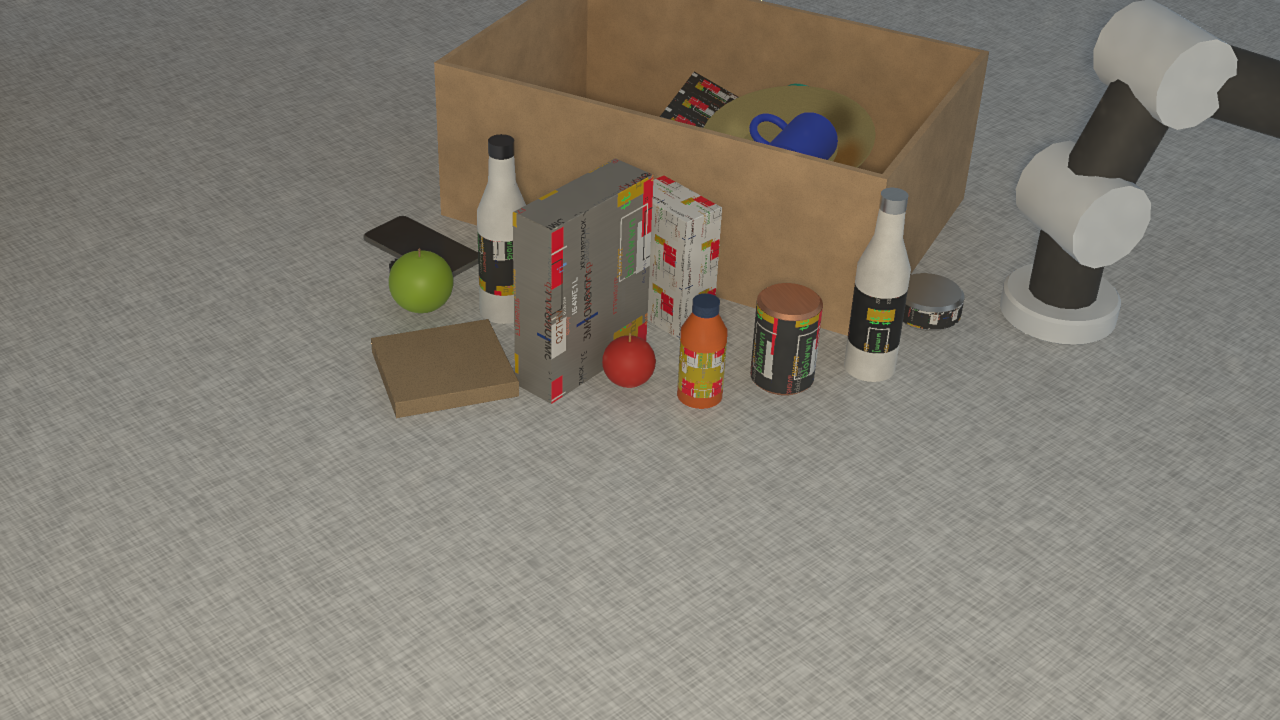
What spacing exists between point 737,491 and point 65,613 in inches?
26.51

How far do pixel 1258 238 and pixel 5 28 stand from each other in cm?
194.0

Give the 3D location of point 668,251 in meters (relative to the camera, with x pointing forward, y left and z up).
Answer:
(1.833, -0.033, 0.126)

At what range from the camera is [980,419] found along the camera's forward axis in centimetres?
177.5

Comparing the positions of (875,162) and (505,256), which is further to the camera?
(875,162)

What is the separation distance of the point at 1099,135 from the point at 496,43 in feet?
2.58

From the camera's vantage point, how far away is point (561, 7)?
2.23 metres

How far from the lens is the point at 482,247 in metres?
1.85

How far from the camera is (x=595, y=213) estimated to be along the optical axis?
1.69 meters

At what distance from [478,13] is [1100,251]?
1.24 metres

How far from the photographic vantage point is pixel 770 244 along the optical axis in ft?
6.19

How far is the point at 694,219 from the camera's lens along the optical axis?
179.6 cm

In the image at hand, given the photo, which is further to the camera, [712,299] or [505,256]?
[505,256]

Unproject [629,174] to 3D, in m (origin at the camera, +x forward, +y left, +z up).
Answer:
(1.744, 0.012, 0.205)

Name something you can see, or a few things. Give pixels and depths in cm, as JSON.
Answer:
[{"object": "can", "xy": [932, 302], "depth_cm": 190.6}]

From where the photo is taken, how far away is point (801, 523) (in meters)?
1.62

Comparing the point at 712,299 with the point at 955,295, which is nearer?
the point at 712,299

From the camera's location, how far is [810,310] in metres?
1.75
